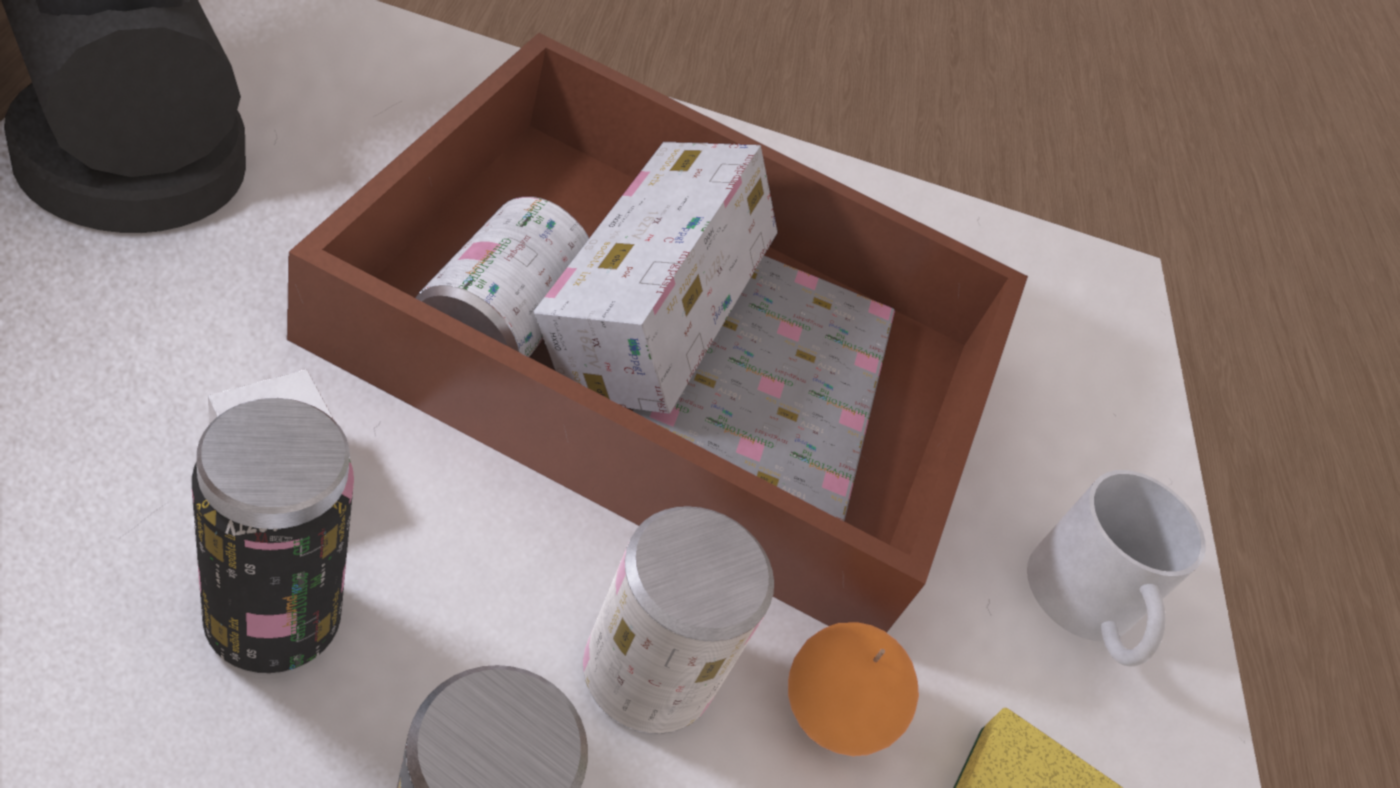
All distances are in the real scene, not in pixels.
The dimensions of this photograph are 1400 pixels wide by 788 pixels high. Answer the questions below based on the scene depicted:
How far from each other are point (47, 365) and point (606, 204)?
0.388 metres

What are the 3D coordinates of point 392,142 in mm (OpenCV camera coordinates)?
(-225, -184, 857)

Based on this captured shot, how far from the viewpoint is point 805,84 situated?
2.257 m

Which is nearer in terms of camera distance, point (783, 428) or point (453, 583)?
point (453, 583)

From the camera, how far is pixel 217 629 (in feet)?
1.816

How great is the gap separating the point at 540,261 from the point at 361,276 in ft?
0.355

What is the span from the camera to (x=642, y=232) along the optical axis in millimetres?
737

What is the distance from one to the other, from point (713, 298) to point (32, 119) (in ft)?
1.437

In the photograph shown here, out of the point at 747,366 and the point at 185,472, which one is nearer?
the point at 185,472

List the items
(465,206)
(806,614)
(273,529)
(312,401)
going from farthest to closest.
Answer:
(465,206)
(806,614)
(312,401)
(273,529)

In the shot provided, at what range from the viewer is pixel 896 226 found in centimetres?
83.8

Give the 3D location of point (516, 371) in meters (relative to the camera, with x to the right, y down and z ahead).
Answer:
(-0.102, -0.013, 0.651)

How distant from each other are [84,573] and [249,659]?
0.336 feet

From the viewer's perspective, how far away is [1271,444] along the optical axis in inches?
76.33

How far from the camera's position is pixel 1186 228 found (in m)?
2.298

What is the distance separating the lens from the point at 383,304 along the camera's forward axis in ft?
2.159

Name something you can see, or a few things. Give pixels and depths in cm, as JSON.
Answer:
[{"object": "box", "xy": [661, 274], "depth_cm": 69.8}, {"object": "book", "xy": [788, 384], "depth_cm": 77.8}]

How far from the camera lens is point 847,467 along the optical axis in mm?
745
